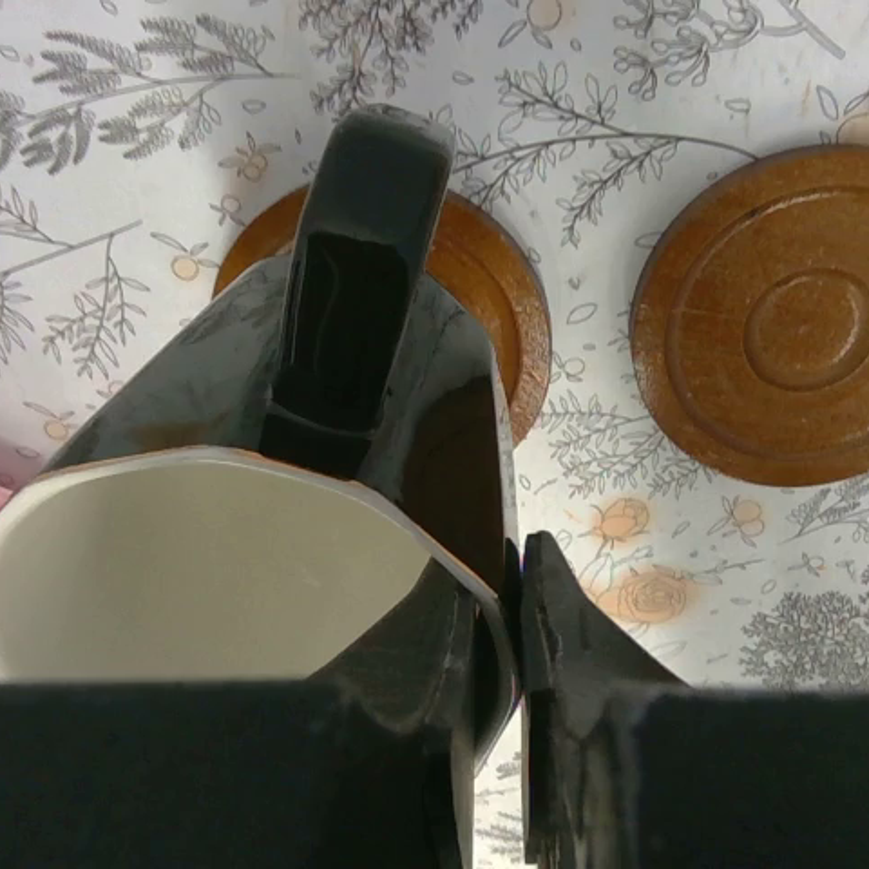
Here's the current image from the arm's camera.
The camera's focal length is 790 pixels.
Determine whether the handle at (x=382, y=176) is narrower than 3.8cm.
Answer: Yes
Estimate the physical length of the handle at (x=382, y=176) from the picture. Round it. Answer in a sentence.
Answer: Measured end to end, the handle at (x=382, y=176) is approximately 5cm.
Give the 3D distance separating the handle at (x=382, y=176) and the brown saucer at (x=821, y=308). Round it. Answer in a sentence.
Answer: The actual distance between the handle at (x=382, y=176) and the brown saucer at (x=821, y=308) is close to 18cm.
